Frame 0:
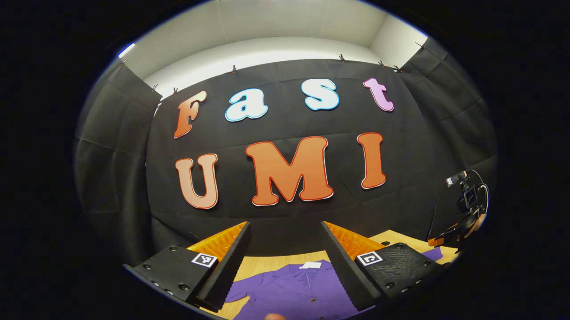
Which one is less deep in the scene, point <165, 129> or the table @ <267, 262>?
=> The table @ <267, 262>.
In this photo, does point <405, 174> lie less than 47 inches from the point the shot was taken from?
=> Yes.
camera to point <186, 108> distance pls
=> 30.1 inches.
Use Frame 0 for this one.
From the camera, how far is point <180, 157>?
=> 28.8 inches.
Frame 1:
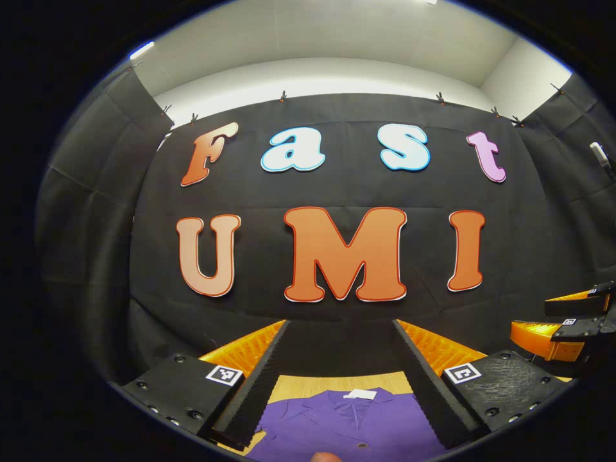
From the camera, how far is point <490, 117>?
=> 23.7 inches.
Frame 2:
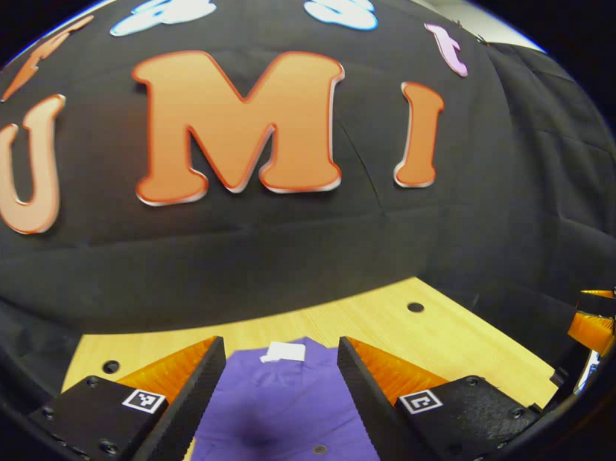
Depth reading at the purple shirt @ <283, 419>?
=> 11.6 inches.
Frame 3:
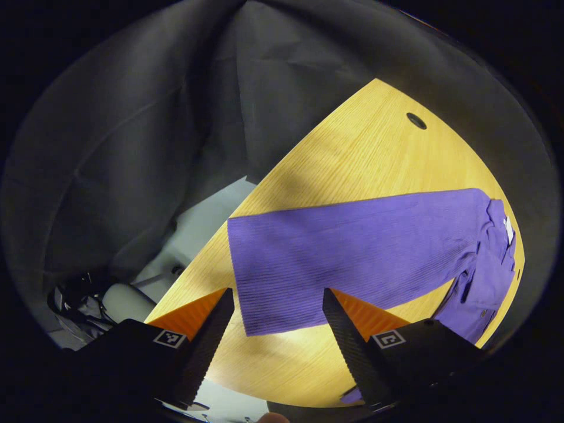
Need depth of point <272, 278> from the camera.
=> 6.8 inches.
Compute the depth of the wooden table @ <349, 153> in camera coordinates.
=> 9.4 inches.
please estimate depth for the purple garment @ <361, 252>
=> 7.5 inches.
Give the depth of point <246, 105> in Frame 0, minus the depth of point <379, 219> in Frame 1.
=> 3.7 inches.
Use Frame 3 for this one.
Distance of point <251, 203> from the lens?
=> 7.9 inches.
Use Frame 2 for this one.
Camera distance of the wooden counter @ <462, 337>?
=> 19.1 inches.
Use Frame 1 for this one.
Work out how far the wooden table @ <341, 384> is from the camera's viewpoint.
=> 23.2 inches.
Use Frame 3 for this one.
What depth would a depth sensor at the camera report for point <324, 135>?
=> 9.7 inches.
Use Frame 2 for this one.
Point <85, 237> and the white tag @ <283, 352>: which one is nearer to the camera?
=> Point <85, 237>.
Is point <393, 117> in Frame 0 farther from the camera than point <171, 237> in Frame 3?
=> No.
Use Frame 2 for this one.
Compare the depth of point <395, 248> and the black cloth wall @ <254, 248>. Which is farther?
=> Point <395, 248>.
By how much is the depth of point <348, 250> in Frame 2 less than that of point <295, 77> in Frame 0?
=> 4.9 inches.
